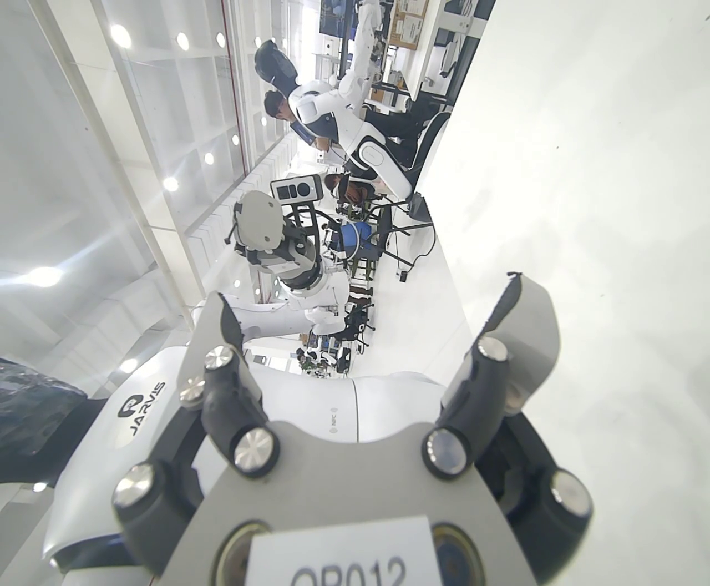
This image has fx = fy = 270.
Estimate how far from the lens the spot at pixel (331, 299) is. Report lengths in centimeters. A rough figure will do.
42 centimeters
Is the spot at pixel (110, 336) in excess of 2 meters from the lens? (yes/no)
yes
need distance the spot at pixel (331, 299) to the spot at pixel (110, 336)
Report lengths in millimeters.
4998 millimeters
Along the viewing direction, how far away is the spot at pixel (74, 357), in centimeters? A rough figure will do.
328 centimeters
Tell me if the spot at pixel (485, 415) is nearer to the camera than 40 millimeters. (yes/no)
no
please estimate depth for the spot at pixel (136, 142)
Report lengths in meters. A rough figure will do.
2.94 meters
